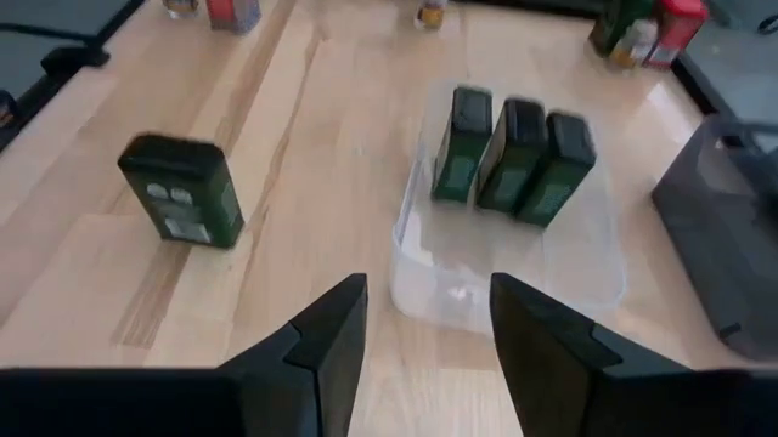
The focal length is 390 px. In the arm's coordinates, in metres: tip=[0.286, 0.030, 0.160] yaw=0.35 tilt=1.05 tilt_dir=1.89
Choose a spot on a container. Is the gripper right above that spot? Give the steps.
Container: pixel (460, 243)
Spot straight below the gripper: (389, 425)
Error right in the picture ≈ 0.057 m
Error up in the picture ≈ 0.139 m
Picture right, in the arm's axes = (cos(yaw), sin(yaw)) = (cos(0.35), sin(0.35)) = (0.939, 0.343)
Picture up, in the arm's axes = (-sin(yaw), cos(yaw)) = (-0.343, 0.939)
Move = error right × picture right + error up × picture up = 0.057 × (0.939, 0.343) + 0.139 × (-0.343, 0.939) = (0.006, 0.150) m
New position = tip + move = (0.286, 0.030) + (0.006, 0.150) = (0.292, 0.180) m
Length of the move = √(0.006² + 0.150²) = 0.150 m
Lined up (within 0.02 m)? 0.150 ≥ 0.02, so no
